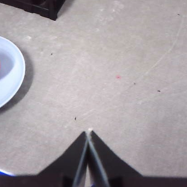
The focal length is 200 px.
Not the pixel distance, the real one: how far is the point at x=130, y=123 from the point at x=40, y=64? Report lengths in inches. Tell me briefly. About 8.9 inches, straight-line.
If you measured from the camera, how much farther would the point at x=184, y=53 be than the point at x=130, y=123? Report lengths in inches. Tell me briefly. The point at x=184, y=53 sits 3.5 inches further back.
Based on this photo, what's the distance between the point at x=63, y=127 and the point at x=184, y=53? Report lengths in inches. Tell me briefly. They're about 12.8 inches apart.
